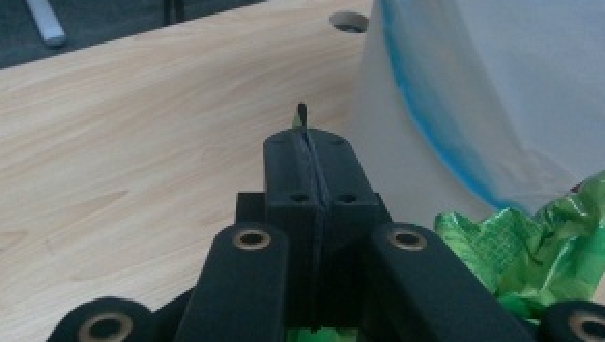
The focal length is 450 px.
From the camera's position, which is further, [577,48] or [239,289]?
[577,48]

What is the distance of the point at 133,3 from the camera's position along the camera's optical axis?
62.98 inches

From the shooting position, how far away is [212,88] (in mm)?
415

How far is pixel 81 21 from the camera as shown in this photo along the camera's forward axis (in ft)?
4.89

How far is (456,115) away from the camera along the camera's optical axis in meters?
0.22

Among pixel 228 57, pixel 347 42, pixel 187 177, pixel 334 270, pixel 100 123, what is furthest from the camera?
pixel 347 42

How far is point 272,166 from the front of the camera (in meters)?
0.10

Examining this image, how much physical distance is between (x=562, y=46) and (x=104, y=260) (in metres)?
0.27

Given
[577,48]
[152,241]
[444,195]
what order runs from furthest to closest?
1. [152,241]
2. [444,195]
3. [577,48]

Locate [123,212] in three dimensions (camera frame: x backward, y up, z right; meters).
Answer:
(-0.311, -0.030, -0.128)

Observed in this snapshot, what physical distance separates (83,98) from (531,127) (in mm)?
348

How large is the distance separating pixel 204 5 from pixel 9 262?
1421 mm

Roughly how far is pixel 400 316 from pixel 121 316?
0.04 metres

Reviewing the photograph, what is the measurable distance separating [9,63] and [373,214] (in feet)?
5.13

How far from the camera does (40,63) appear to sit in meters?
0.41

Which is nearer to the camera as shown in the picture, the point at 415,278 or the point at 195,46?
the point at 415,278

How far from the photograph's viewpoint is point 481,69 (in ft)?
0.63

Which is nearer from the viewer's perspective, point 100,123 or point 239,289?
point 239,289

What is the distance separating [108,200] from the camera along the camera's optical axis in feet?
1.04

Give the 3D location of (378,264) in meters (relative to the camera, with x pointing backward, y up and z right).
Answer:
(-0.073, -0.015, 0.012)

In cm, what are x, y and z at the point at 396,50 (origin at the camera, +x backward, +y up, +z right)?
(-22.5, 6.0, 4.6)

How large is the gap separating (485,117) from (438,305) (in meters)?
0.17

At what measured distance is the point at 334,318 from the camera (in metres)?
0.09
